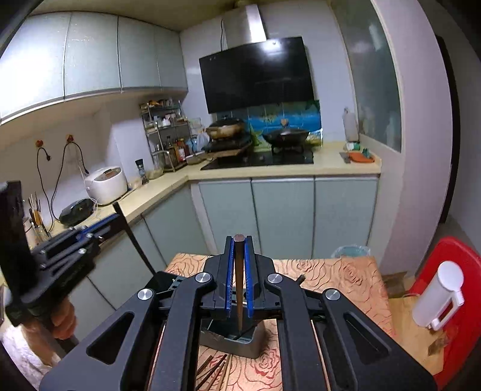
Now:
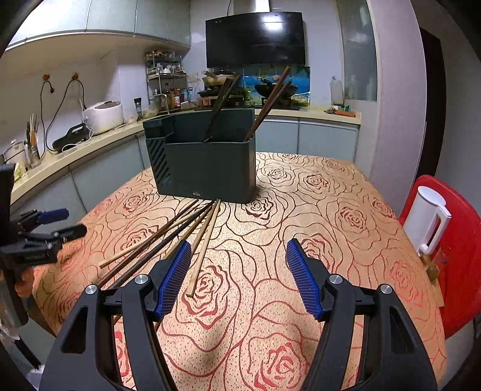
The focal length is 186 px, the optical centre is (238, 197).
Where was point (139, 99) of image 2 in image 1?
[140, 161]
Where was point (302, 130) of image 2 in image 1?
[319, 188]
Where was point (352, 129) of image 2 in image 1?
[371, 179]
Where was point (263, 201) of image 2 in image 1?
[271, 354]
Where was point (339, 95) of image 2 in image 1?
[353, 129]
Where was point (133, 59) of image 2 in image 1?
[127, 113]
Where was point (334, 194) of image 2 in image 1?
hidden
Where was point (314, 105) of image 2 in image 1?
[328, 142]
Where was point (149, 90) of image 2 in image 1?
[150, 145]
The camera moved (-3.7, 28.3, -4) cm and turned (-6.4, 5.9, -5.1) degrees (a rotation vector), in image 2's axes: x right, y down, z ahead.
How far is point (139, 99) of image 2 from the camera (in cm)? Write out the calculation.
In image 1: (140, 161)
Lens distortion: too large to triangulate
Depth ≈ 109.8 cm
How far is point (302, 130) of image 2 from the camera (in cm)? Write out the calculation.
In image 1: (319, 188)
Lens distortion: too large to triangulate
Depth ≈ 103.3 cm
